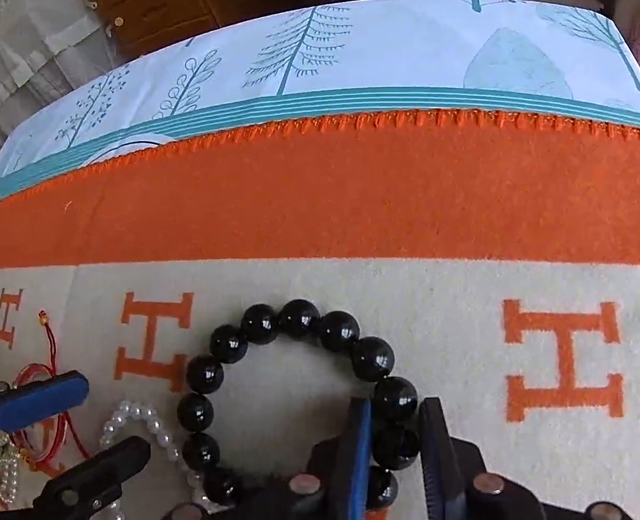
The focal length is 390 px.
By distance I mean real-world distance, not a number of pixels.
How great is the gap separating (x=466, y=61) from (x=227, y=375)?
0.20 meters

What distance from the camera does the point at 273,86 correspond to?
214 mm

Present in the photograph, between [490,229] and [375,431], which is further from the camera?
[490,229]

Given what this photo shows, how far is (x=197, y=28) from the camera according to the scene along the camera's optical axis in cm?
91.2

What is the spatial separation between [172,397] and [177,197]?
102mm

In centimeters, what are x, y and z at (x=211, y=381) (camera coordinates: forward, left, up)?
(14.1, 4.3, -4.5)

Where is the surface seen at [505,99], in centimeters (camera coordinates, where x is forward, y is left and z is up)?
(16.6, -8.8, 8.3)

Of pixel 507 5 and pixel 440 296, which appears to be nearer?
pixel 440 296

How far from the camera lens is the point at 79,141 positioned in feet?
0.90

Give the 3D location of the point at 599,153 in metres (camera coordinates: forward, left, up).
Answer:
(0.140, -0.124, 0.054)

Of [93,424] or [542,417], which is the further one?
[93,424]

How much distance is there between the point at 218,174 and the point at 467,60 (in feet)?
0.48

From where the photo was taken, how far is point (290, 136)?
18.9 centimetres

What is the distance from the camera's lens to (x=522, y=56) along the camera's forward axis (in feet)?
0.58

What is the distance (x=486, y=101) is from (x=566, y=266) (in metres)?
0.09

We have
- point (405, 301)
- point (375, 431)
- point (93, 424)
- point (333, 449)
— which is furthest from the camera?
point (93, 424)

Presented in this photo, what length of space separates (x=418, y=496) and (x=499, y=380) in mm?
49

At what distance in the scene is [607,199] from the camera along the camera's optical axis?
0.13m

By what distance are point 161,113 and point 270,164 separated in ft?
0.39

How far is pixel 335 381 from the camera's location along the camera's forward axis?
0.13 m

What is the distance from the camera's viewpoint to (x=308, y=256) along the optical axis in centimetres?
15.8

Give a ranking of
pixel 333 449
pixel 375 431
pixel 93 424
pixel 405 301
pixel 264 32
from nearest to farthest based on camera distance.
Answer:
1. pixel 333 449
2. pixel 375 431
3. pixel 405 301
4. pixel 93 424
5. pixel 264 32

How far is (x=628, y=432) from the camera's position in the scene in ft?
0.31
